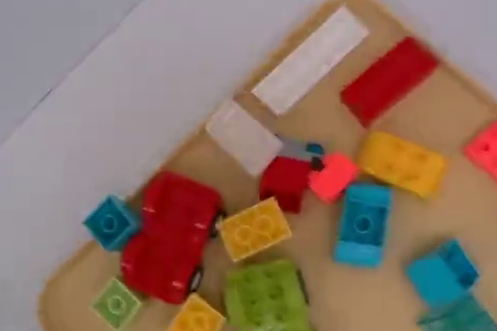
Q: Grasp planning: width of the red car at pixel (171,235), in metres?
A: About 0.052 m across.
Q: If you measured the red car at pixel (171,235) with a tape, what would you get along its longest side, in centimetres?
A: It's 9.7 cm long.
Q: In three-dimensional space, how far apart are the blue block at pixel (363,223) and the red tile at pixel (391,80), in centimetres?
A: roughly 10.7 cm
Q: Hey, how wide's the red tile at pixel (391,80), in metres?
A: Just about 0.033 m.
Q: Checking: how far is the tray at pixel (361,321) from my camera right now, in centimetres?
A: The depth is 30.7 cm.
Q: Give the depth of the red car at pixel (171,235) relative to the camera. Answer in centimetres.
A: I'd say 31.4 cm.
